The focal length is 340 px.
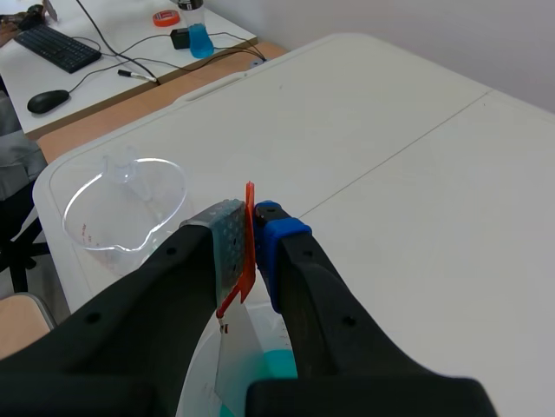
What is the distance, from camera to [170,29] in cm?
110.4

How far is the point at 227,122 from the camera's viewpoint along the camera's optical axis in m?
0.449

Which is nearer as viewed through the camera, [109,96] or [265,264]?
[265,264]

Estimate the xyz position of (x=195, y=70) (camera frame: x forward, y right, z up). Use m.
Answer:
(0.954, -0.246, 0.383)

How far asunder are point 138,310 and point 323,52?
1.812 ft

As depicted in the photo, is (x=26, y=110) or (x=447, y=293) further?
(x=26, y=110)

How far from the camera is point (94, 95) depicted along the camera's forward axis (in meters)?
0.893

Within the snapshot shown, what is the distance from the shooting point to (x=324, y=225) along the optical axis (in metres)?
0.339

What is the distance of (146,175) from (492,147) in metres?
0.373

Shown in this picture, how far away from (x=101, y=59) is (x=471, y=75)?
999 millimetres

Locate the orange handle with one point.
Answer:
(251, 199)

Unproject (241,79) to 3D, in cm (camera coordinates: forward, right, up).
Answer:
(51.1, -6.2, 19.1)

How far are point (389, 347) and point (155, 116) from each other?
1.543 ft

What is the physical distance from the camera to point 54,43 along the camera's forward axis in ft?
3.543

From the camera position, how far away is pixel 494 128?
1.332 feet

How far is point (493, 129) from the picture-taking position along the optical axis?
404mm

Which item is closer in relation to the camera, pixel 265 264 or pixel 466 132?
pixel 265 264

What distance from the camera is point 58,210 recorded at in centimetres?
36.8
